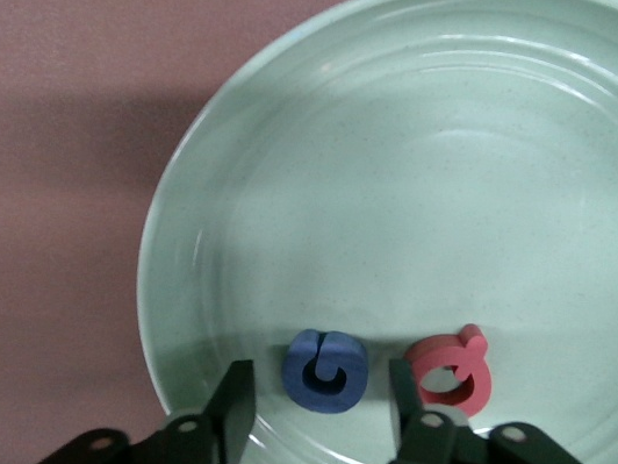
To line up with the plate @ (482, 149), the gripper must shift right.
